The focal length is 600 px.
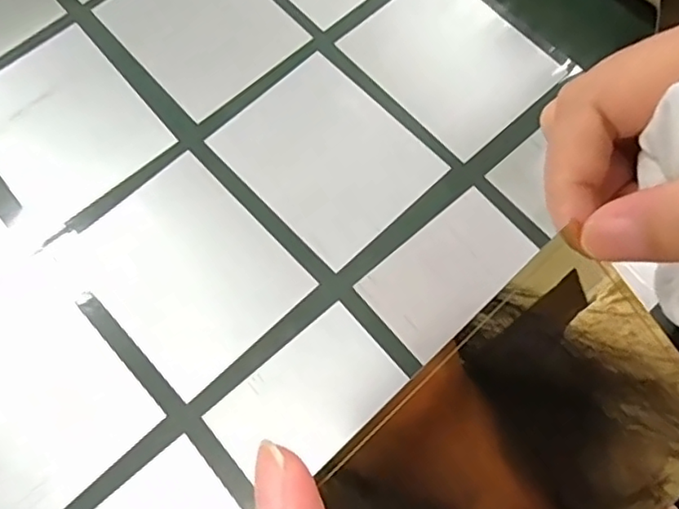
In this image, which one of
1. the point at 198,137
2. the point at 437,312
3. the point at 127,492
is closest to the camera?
the point at 437,312

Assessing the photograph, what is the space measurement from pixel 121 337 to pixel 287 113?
5.50 inches

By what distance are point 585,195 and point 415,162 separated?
156 millimetres

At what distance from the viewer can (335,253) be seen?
0.292 meters

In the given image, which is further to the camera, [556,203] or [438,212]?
[438,212]

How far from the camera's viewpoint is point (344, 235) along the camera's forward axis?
296 millimetres

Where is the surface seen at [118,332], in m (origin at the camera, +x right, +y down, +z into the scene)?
(-0.102, 0.036, 0.284)

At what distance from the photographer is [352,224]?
0.298 m

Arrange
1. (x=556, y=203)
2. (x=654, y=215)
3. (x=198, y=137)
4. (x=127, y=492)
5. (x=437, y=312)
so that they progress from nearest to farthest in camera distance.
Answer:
(x=654, y=215) → (x=556, y=203) → (x=437, y=312) → (x=198, y=137) → (x=127, y=492)

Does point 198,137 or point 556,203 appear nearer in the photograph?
point 556,203

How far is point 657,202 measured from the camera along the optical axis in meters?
0.137

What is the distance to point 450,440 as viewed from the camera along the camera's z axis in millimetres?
330

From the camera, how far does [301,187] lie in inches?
12.05

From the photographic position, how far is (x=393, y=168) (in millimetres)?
306

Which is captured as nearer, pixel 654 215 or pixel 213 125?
pixel 654 215

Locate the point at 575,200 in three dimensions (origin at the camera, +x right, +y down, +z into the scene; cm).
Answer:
(6.2, -1.4, 15.5)

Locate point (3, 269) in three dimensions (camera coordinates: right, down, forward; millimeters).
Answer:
(-183, 8, 337)

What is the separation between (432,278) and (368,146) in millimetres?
78

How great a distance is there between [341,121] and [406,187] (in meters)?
0.050

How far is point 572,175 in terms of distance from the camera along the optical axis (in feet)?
0.507

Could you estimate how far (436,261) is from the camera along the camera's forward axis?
0.948ft

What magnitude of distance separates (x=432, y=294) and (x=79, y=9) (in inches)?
9.98

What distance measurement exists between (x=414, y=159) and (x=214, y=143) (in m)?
0.104
